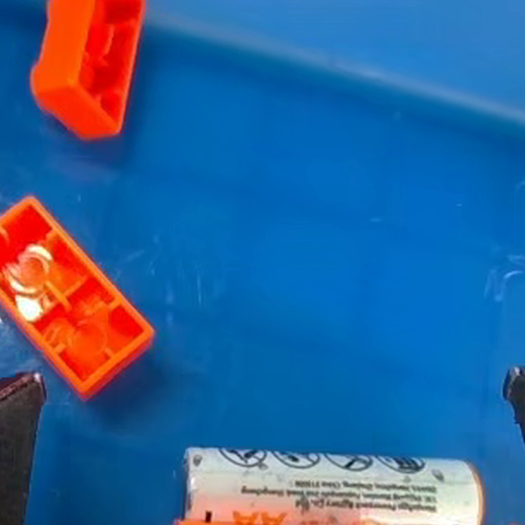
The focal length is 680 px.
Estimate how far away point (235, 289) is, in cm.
14.0
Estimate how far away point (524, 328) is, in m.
0.14
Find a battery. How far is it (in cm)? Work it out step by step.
Location: (376, 496)
Endpoints: (187, 487), (482, 503)
Size in the image = sqrt((482 - 187)**2 + (503 - 487)**2) = 295 px
Actual size ~ 5.4 cm
Distance = focal length * actual size / size in the image = 680 * 5.4 / 295 = 12.4 cm
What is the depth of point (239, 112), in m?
0.15
